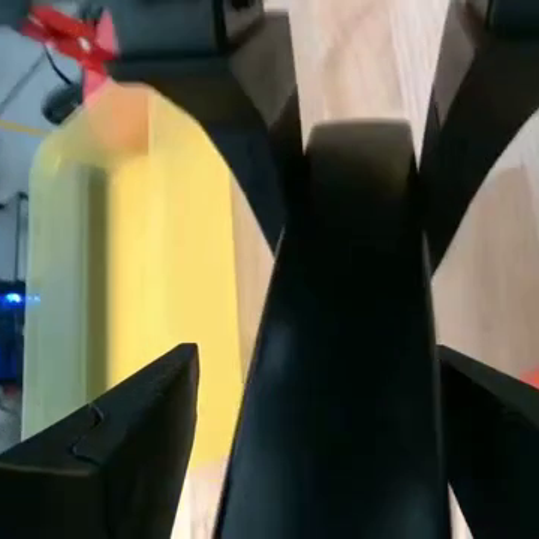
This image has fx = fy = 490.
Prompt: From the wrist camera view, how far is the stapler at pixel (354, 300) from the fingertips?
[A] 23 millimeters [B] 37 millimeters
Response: A

